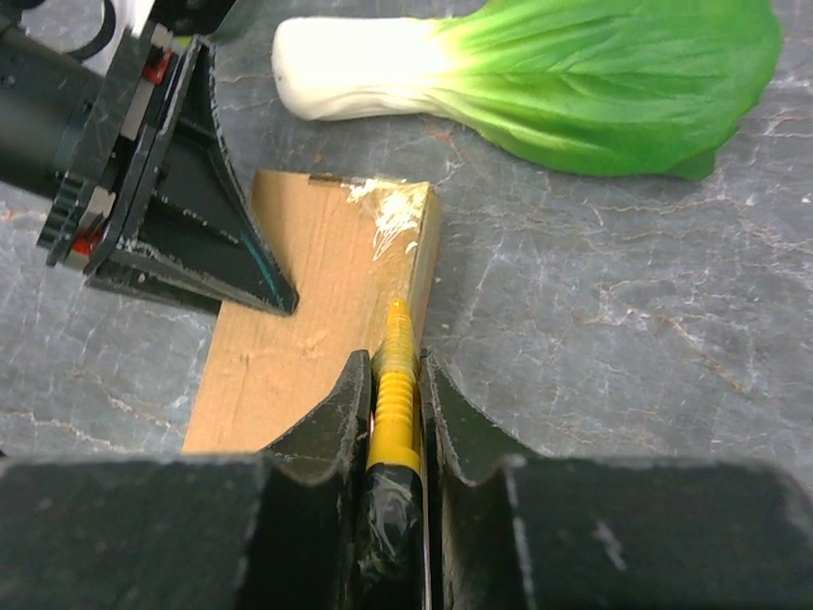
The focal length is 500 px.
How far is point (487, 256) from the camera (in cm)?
27.2
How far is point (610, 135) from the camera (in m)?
0.225
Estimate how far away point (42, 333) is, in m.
0.313
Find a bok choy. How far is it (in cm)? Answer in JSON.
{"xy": [593, 88], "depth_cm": 21.8}
